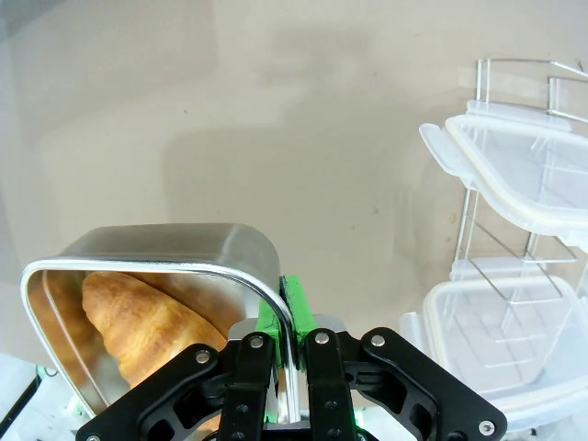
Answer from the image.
dist the surface at <29, 331> to the surface at <44, 287>: 41.3 centimeters
estimated depth of the surface at <73, 300>: 15.6 centimeters
nearer to lens (the surface at <29, 331> / the surface at <165, 81>): the surface at <165, 81>
straight-line distance the surface at <522, 208> to the surface at <165, 81>: 28.3 centimeters
the surface at <523, 34> depth estimate: 22.8 centimeters
the surface at <86, 28> depth: 24.2 centimeters
distance from camera to the surface at <522, 208>: 12.2 centimeters
